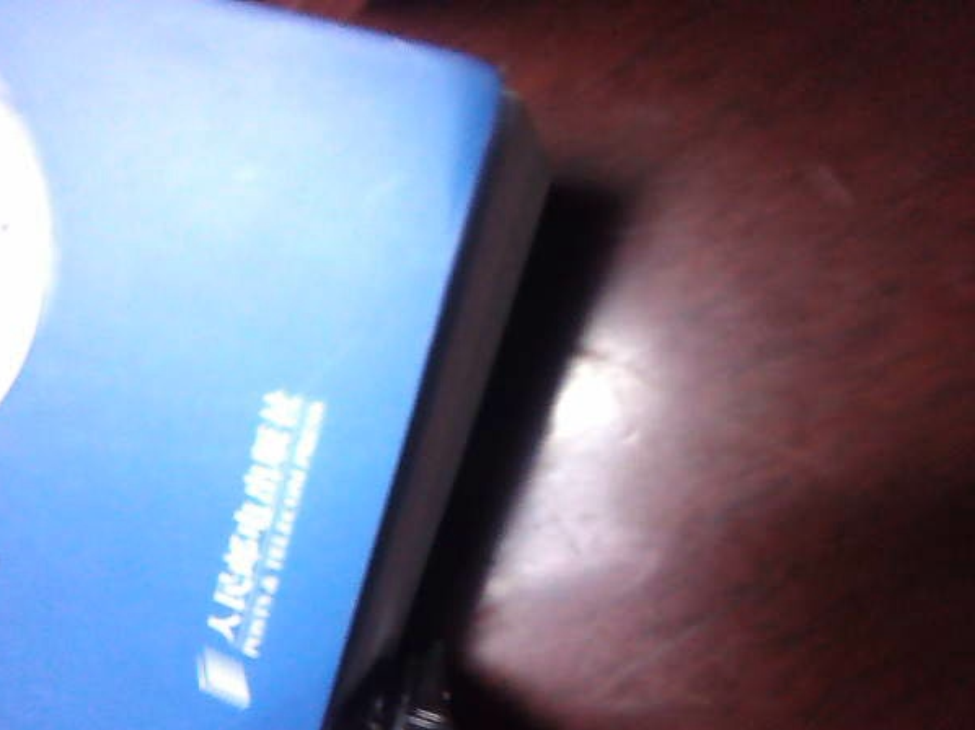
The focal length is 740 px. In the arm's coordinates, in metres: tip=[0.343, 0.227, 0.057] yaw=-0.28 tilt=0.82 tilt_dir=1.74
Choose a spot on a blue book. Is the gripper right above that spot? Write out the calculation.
Blue book: pixel (233, 227)
Spot straight below the gripper: (393, 677)
Error right in the picture ≈ 0.001 m
Error up in the picture ≈ 0.047 m
Picture right, in the arm's axes = (cos(yaw), sin(yaw)) = (cos(-0.28), sin(-0.28)) = (0.961, -0.276)
Picture up, in the arm's axes = (-sin(yaw), cos(yaw)) = (0.276, 0.961)
Move = error right × picture right + error up × picture up = 0.001 × (0.961, -0.276) + 0.047 × (0.276, 0.961) = (0.014, 0.045) m
Target = tip + move = (0.343, 0.227) + (0.014, 0.045) = (0.357, 0.272) m
Length of the move = √(0.014² + 0.045²) = 0.047 m
Lined up (within 0.02 m)? 0.047 ≥ 0.02, so no
